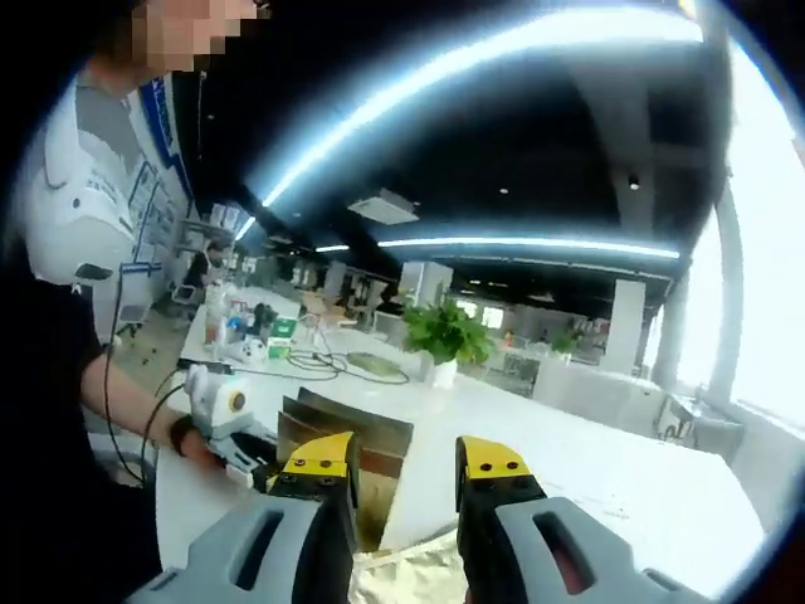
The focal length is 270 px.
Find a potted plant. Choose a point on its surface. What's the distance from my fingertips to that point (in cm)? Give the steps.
Where the fingertips would meet: pixel (437, 419), depth ≈ 12.8 cm
Potted plant: pixel (443, 337), depth ≈ 91.2 cm
Forward = object depth - fingertip depth = 91.2 - 12.8 = 78.4 cm
Right of the fingertips ≈ 8.5 cm
Down from the fingertips ≈ 3.7 cm
Total distance = sqrt(forward^2 + right^2 + down^2) = sqrt(78.4^2 + 8.5^2 + 3.7^2) = 78.9 cm
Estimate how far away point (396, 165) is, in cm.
312.5
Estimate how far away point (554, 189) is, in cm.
275.7
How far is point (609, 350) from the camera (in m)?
4.446
